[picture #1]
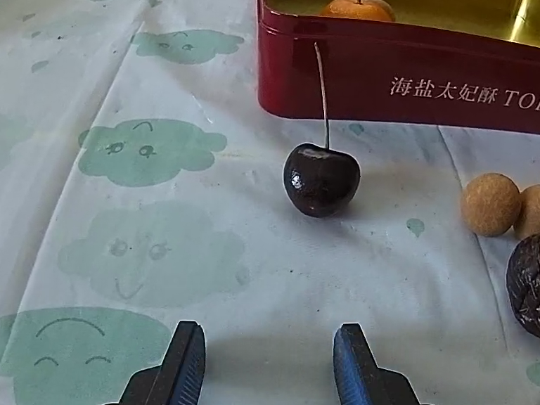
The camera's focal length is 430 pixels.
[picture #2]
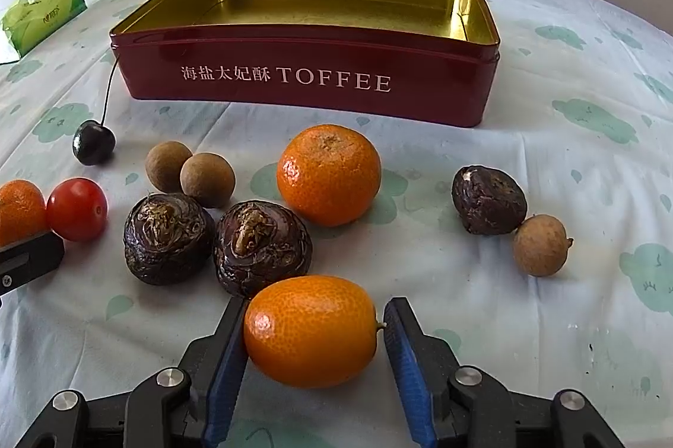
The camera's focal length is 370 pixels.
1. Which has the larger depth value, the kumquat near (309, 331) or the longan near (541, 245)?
The longan is the more distant one.
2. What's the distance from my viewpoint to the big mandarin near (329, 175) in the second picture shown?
Depth: 5.2 inches.
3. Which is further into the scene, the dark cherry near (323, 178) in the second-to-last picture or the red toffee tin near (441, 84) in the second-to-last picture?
The red toffee tin lies farther out.
